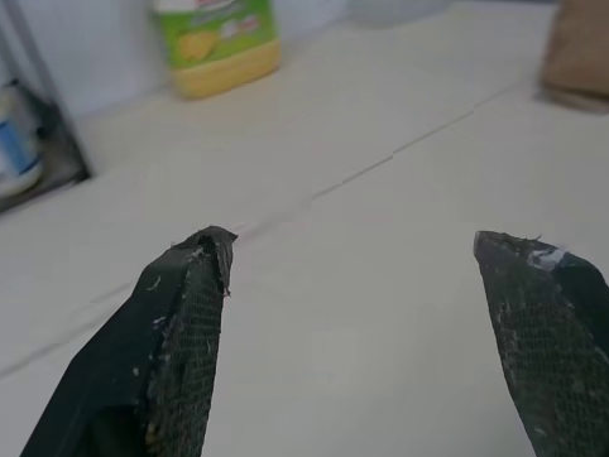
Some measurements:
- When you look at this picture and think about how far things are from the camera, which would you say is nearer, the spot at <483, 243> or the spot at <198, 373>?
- the spot at <198, 373>
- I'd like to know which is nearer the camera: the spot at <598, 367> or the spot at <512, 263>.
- the spot at <598, 367>
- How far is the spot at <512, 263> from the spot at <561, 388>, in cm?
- about 2.2 cm
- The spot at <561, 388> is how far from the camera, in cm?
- about 7.0 cm
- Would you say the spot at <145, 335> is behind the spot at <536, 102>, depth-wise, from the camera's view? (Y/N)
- N
